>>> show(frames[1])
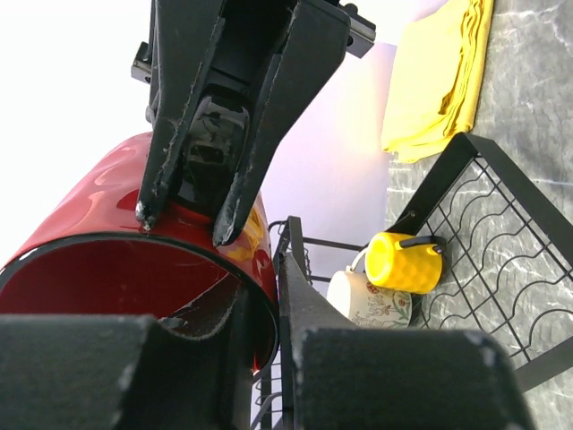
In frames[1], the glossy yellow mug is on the right.
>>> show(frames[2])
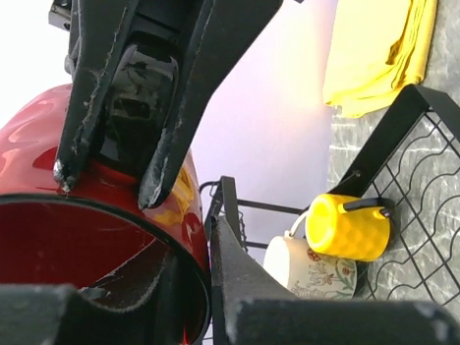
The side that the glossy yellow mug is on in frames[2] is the right.
